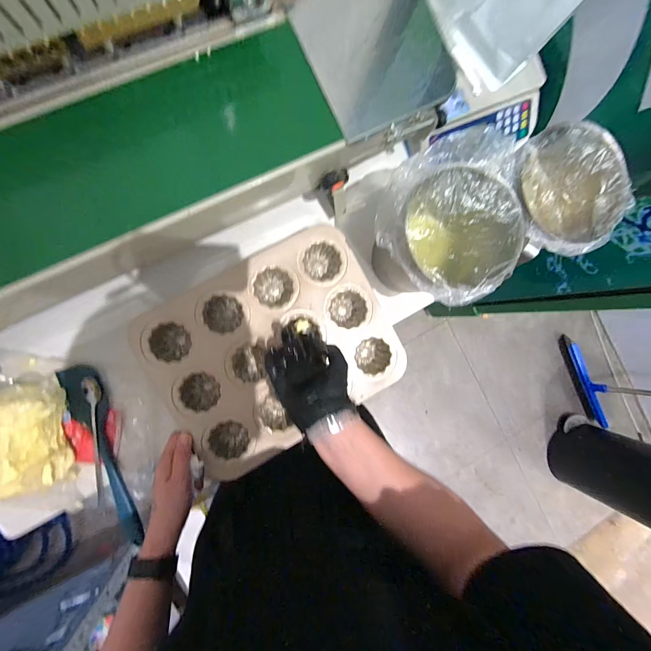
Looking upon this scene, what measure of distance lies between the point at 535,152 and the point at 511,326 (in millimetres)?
1148

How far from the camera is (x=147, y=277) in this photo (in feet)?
1.551

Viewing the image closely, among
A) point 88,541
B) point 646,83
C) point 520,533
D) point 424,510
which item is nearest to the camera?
point 424,510

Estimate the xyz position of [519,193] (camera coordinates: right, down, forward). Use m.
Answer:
(0.223, -0.152, 0.372)

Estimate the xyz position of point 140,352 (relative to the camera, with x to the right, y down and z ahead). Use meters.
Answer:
(-0.244, 0.036, 0.428)

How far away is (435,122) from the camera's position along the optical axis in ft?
1.307

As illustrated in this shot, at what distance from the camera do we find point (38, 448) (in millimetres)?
407

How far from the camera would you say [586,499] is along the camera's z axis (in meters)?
1.344

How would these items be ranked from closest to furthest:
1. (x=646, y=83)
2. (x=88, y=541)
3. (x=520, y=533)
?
(x=646, y=83) < (x=88, y=541) < (x=520, y=533)

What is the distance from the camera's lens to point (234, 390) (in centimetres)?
44.8

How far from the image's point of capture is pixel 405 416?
51.97 inches

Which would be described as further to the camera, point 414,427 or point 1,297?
point 414,427

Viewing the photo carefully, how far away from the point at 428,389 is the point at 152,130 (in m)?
1.237

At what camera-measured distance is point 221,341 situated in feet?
1.452

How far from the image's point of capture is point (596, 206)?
0.399m

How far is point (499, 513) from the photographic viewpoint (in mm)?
1357

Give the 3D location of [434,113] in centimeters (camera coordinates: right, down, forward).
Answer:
(13.1, -25.6, 39.1)

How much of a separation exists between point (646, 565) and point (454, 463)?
91.3 cm

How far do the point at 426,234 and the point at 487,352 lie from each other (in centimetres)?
118.8

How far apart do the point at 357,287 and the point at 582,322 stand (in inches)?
57.71

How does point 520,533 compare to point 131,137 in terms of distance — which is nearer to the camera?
point 131,137

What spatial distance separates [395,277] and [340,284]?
0.266 ft

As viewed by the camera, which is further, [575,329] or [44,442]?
[575,329]
